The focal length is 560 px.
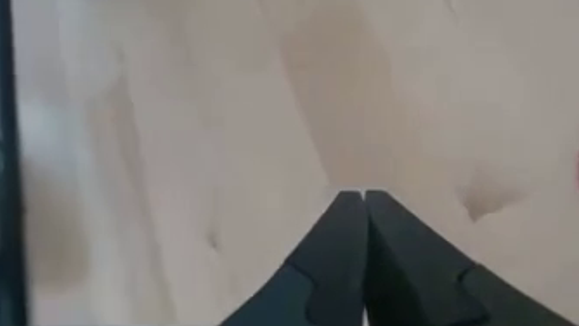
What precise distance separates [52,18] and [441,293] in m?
0.394

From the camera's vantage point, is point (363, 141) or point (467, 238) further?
point (363, 141)

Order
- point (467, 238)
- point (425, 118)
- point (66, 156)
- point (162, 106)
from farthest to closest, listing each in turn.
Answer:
point (66, 156), point (162, 106), point (425, 118), point (467, 238)

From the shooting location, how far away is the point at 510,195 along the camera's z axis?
21.1 cm

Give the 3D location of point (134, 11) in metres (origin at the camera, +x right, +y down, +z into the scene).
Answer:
(-0.098, -0.096, 0.354)

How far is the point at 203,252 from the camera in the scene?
0.881ft

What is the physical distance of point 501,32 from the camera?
23.3cm

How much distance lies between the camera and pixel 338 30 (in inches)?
10.78

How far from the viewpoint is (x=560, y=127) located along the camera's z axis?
8.25 inches

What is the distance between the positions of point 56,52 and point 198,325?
8.81 inches

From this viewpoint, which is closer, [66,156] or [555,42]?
[555,42]

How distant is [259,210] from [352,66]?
0.080 meters

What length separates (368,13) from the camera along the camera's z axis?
26.9 cm

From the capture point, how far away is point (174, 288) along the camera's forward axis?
0.269m

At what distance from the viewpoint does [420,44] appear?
250 mm

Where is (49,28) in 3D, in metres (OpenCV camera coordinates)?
(-0.169, -0.095, 0.394)

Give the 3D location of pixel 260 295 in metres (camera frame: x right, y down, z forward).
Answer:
(-0.003, 0.016, 0.068)

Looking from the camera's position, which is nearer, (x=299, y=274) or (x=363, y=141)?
(x=299, y=274)

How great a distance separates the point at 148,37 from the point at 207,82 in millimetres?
64

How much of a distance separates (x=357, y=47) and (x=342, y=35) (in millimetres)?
12

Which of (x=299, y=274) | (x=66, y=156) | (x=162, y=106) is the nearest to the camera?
(x=299, y=274)

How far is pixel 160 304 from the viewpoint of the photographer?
270mm

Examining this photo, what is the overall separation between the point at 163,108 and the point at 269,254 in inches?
4.39
